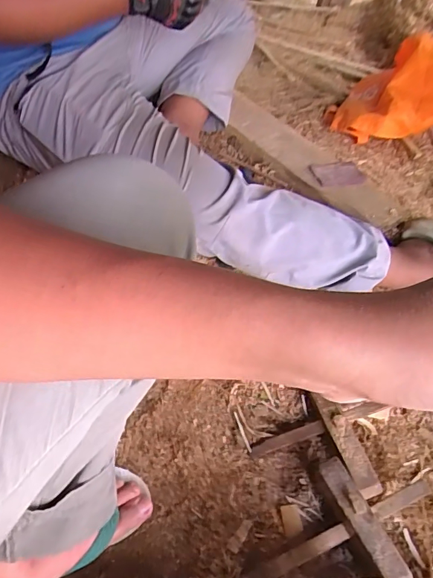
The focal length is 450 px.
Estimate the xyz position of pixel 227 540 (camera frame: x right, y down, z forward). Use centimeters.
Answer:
(1.4, 31.4, 53.9)

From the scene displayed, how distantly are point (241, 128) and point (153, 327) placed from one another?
3.036 feet

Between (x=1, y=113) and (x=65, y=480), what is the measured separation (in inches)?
26.08

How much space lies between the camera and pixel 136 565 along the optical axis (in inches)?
20.49

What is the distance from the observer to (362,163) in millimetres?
1098

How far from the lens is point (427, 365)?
0.181 meters

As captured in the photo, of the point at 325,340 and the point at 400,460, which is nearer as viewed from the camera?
the point at 325,340

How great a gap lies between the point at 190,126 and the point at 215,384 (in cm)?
63.8

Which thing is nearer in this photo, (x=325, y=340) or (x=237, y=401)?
(x=325, y=340)

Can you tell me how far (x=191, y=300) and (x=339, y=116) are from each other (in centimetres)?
109.4

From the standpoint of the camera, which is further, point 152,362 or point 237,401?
point 237,401

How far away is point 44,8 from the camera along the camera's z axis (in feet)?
2.167

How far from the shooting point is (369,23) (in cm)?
137.6

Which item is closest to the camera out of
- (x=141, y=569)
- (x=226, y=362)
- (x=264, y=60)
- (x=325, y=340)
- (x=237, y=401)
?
(x=325, y=340)

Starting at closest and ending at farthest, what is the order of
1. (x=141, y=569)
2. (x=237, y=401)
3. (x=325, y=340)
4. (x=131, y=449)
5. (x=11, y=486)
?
(x=325, y=340) < (x=11, y=486) < (x=141, y=569) < (x=131, y=449) < (x=237, y=401)

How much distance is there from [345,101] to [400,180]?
0.249 meters

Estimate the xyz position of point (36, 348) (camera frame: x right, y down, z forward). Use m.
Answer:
(-0.085, 0.028, 0.207)

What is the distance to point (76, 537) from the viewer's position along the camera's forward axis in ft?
1.336

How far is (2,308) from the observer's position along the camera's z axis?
0.199 meters

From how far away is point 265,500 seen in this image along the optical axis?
0.571m

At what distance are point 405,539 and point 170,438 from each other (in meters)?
0.327

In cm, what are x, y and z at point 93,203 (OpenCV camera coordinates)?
(-7.9, -5.4, 28.9)

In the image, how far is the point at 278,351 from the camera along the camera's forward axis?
0.191 metres
